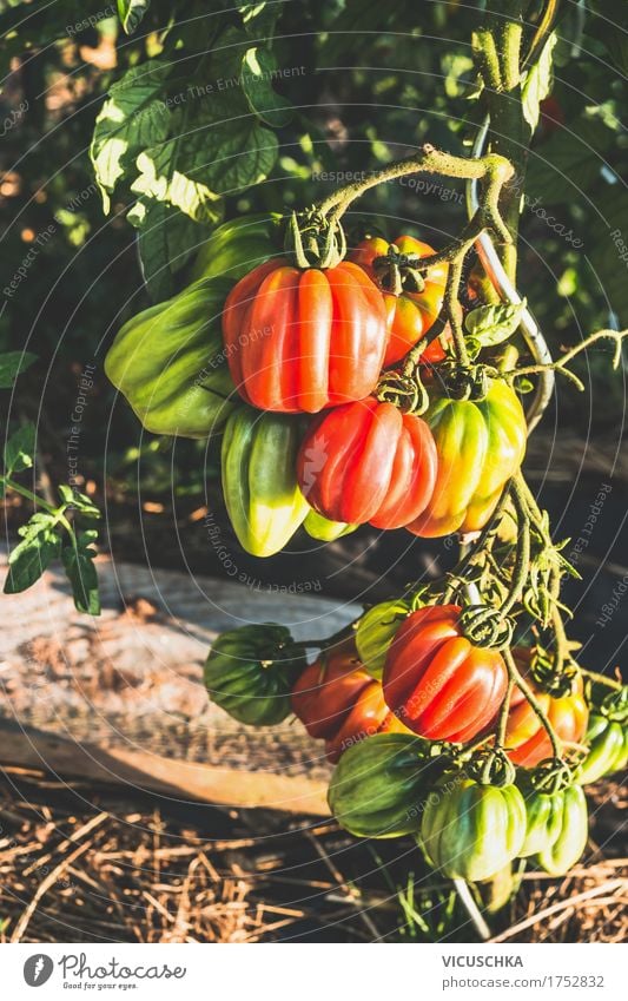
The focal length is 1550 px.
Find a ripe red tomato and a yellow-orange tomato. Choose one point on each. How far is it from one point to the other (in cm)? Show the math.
Ripe red tomato: pixel (304, 336), depth ~ 75.6 cm
Yellow-orange tomato: pixel (407, 302), depth ~ 80.3 cm
Difference across the image ~ 5.7 cm
Depth difference = 80.3 - 75.6 = 4.7 cm
Total distance = sqrt(difference across the image**2 + depth difference**2) = sqrt(5.7**2 + 4.7**2) = 7.4 cm
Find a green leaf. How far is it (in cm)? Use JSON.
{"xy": [129, 124], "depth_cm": 89.0}
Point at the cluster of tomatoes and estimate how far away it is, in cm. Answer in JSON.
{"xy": [321, 389], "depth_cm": 76.5}
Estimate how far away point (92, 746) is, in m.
1.167
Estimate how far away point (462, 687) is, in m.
0.827
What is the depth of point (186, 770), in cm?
115.7
